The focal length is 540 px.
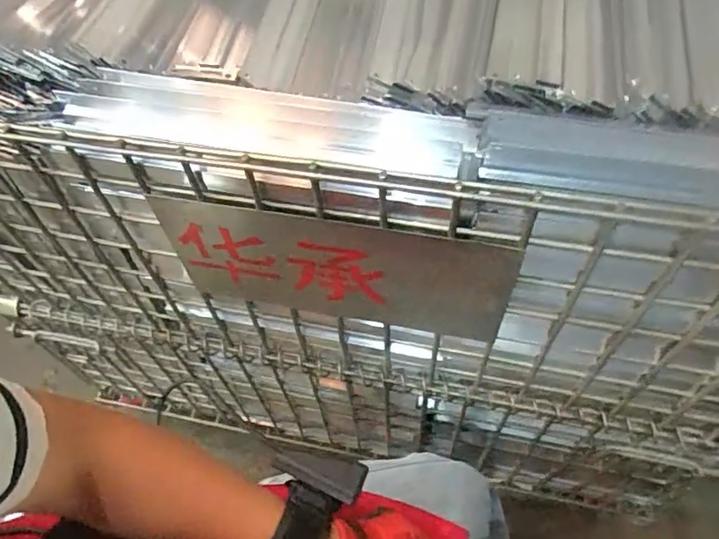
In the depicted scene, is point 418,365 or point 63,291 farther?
point 63,291

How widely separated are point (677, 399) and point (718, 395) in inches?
1.32

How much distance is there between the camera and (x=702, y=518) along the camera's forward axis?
1.007 metres

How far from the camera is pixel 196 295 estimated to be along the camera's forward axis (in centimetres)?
59.9

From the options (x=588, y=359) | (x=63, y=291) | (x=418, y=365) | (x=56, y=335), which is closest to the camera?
(x=588, y=359)

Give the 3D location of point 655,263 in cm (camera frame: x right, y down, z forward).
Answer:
(20.3, -0.4, 38.1)

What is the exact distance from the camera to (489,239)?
1.311 feet

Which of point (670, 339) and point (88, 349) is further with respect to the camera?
point (88, 349)

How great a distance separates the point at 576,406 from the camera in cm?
59.7

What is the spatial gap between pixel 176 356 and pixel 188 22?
1.475 feet

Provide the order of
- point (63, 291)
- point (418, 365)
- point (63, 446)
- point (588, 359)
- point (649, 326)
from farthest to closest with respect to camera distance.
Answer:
point (63, 291) > point (418, 365) > point (588, 359) > point (649, 326) > point (63, 446)

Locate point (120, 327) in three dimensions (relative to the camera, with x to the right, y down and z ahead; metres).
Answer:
(-0.312, 0.075, 0.698)

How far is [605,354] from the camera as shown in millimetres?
495

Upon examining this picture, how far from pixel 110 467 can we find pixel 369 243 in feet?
0.784

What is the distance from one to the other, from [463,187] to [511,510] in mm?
748

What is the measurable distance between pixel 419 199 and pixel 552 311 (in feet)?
0.526

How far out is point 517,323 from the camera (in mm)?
491

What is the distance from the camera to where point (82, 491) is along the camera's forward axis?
1.136ft

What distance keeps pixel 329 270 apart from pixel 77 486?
24.5cm

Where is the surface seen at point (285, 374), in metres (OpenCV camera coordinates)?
(-0.099, 0.141, 0.727)

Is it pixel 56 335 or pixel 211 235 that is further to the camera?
pixel 56 335

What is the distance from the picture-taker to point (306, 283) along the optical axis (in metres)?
0.497

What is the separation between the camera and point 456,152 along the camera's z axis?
0.399 meters
